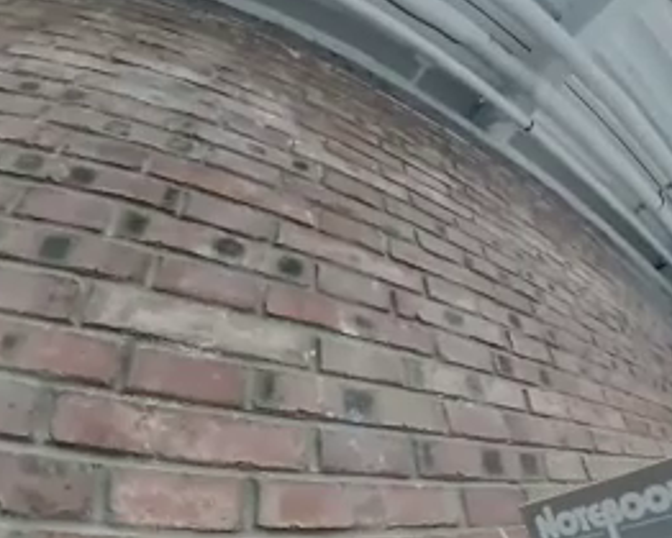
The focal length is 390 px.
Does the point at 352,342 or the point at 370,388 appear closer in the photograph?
the point at 370,388

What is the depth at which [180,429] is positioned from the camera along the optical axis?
32.6cm

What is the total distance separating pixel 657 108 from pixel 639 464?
5.929 ft

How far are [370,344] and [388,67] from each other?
1224 millimetres

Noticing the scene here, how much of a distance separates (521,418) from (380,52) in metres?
1.321

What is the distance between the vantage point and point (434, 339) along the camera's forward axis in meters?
0.546

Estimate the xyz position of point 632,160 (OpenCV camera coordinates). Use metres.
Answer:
(1.261, -0.583, 1.464)

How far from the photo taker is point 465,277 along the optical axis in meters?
0.701

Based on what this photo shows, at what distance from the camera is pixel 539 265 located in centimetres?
92.2

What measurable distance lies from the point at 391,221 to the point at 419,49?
0.759 meters

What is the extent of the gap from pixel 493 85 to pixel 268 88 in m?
0.804

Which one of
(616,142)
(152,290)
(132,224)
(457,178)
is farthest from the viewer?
(616,142)

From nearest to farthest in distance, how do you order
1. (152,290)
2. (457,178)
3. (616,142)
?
(152,290) < (457,178) < (616,142)

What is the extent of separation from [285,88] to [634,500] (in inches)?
37.07

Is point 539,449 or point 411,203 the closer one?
point 539,449

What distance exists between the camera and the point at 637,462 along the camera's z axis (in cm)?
57.9

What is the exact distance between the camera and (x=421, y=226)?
74.2cm

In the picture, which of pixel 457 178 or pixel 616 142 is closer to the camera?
pixel 457 178

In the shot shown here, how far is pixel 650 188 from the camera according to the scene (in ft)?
4.590

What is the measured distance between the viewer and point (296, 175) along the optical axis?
665 millimetres

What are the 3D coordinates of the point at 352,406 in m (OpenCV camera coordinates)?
(0.014, 0.150, 0.413)

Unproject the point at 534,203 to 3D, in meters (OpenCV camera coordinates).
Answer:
(0.656, -0.255, 1.244)

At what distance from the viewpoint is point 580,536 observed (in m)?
0.185
